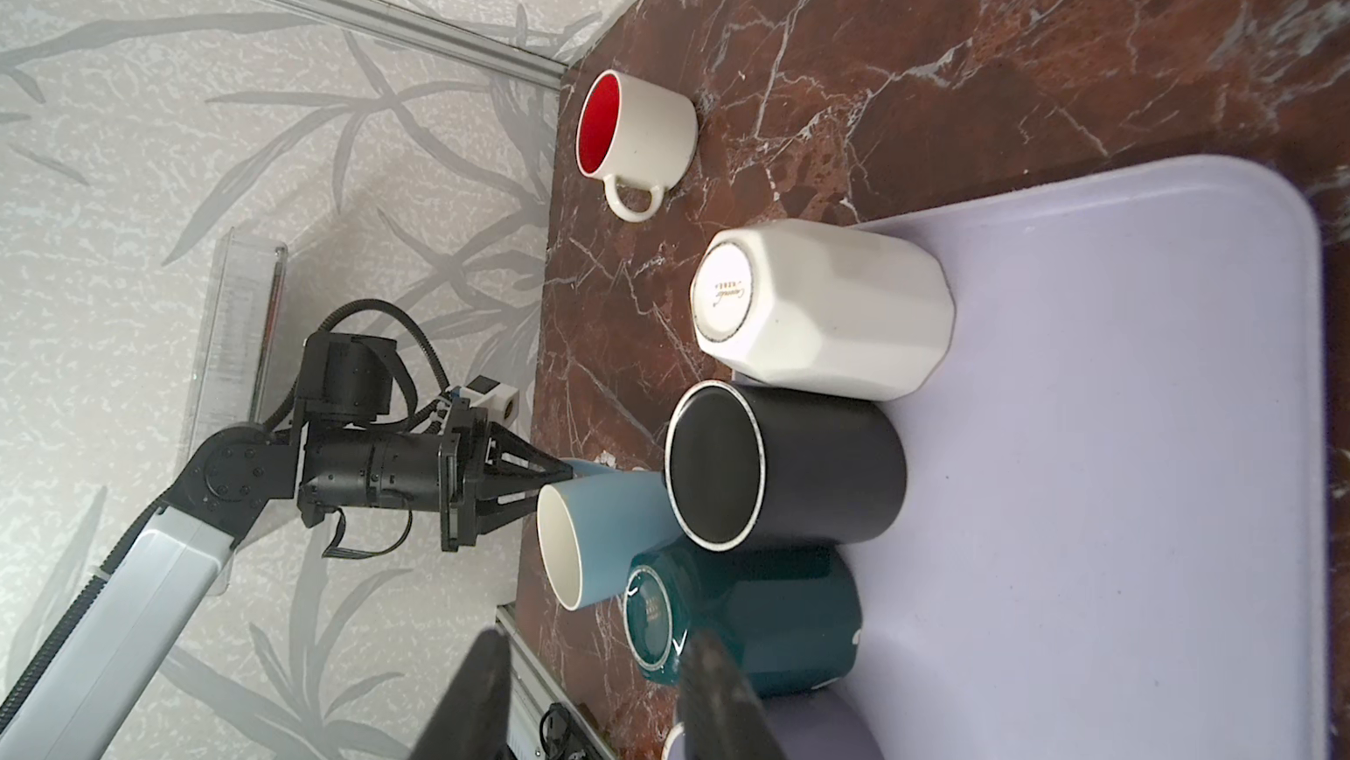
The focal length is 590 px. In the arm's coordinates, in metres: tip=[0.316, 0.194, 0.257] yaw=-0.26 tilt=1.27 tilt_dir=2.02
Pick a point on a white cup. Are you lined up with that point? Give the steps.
White cup: at (636, 135)
Going straight down, the gripper lands at: (1246, 592)
Error right in the image ≈ -0.258 m
Error up in the image ≈ 0.311 m
Image right, in the arm's axes = (cos(yaw), sin(yaw)) = (cos(-0.26), sin(-0.26)) = (0.966, -0.257)
Image up, in the arm's axes = (-sin(yaw), cos(yaw)) = (0.257, 0.966)
Move = error right × image right + error up × image up = -0.258 × (0.966, -0.257) + 0.311 × (0.257, 0.966) = (-0.169, 0.367) m
Goal = tip + move = (0.316, 0.194) + (-0.169, 0.367) = (0.147, 0.561) m
Length of the move = √((-0.169)² + 0.367²) = 0.404 m
Lined up (within 0.02 m)? 0.404 ≥ 0.02, so no
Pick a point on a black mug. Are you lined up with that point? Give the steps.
Black mug: at (781, 463)
Going straight down, the gripper lands at: (1246, 592)
Error right in the image ≈ -0.113 m
Error up in the image ≈ 0.047 m
Image right, in the arm's axes = (cos(yaw), sin(yaw)) = (cos(-0.26), sin(-0.26)) = (0.966, -0.257)
Image up, in the arm's axes = (-sin(yaw), cos(yaw)) = (0.257, 0.966)
Move = error right × image right + error up × image up = -0.113 × (0.966, -0.257) + 0.047 × (0.257, 0.966) = (-0.097, 0.074) m
Goal = tip + move = (0.316, 0.194) + (-0.097, 0.074) = (0.219, 0.268) m
Length of the move = √((-0.097)² + 0.074²) = 0.122 m
Lined up (within 0.02 m)? 0.122 ≥ 0.02, so no
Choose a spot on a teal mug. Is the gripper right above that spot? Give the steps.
Teal mug: at (775, 599)
Going straight down, the gripper lands at: (1246, 592)
Error right in the image ≈ -0.164 m
Error up in the image ≈ -0.010 m
Image right, in the arm's axes = (cos(yaw), sin(yaw)) = (cos(-0.26), sin(-0.26)) = (0.966, -0.257)
Image up, in the arm's axes = (-sin(yaw), cos(yaw)) = (0.257, 0.966)
Move = error right × image right + error up × image up = -0.164 × (0.966, -0.257) + (-0.010) × (0.257, 0.966) = (-0.161, 0.032) m
Goal = tip + move = (0.316, 0.194) + (-0.161, 0.032) = (0.155, 0.226) m
Length of the move = √((-0.161)² + 0.032²) = 0.164 m
Lined up (within 0.02 m)? 0.164 ≥ 0.02, so no
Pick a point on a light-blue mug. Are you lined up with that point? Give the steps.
Light-blue mug: at (606, 519)
Going straight down, the gripper lands at: (1246, 592)
Error right in the image ≈ -0.277 m
Error up in the image ≈ 0.030 m
Image right, in the arm's axes = (cos(yaw), sin(yaw)) = (cos(-0.26), sin(-0.26)) = (0.966, -0.257)
Image up, in the arm's axes = (-sin(yaw), cos(yaw)) = (0.257, 0.966)
Move = error right × image right + error up × image up = -0.277 × (0.966, -0.257) + 0.030 × (0.257, 0.966) = (-0.260, 0.100) m
Goal = tip + move = (0.316, 0.194) + (-0.260, 0.100) = (0.056, 0.294) m
Length of the move = √((-0.260)² + 0.100²) = 0.279 m
Lined up (within 0.02 m)? 0.279 ≥ 0.02, so no
